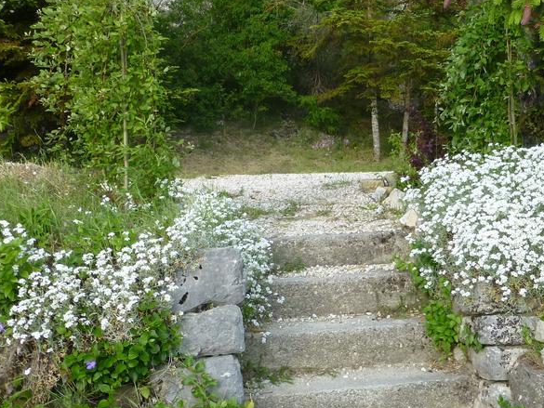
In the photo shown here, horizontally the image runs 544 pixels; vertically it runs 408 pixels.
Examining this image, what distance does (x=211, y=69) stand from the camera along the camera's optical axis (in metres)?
15.9

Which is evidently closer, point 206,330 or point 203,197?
point 206,330

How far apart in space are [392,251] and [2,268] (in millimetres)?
2772

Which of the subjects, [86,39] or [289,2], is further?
[289,2]

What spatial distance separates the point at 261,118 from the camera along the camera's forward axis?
16.7 metres

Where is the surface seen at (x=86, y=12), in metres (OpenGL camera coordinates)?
(-1.29, 1.35, -4.34)

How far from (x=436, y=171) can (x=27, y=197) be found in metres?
2.94

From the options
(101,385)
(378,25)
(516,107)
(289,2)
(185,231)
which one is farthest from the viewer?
(289,2)

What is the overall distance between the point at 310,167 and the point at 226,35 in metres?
4.64

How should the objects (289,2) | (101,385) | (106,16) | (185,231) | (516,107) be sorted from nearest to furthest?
1. (101,385)
2. (185,231)
3. (106,16)
4. (516,107)
5. (289,2)

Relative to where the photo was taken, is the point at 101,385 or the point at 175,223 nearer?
the point at 101,385

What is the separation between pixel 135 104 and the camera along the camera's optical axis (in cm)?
448

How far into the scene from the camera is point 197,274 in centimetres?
352

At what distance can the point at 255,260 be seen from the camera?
13.8 ft

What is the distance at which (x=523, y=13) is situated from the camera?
3556mm

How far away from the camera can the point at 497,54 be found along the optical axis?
5141mm

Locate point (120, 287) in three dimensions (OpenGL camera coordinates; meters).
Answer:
(-0.78, -0.44, -3.21)

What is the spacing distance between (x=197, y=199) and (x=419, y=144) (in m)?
2.54

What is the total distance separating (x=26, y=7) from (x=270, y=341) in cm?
947

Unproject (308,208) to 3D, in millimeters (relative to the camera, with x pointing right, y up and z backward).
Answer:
(394, -49, -6325)

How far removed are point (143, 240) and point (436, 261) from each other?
1.87m

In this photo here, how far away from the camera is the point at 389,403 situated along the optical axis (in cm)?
343

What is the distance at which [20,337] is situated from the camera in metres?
3.03
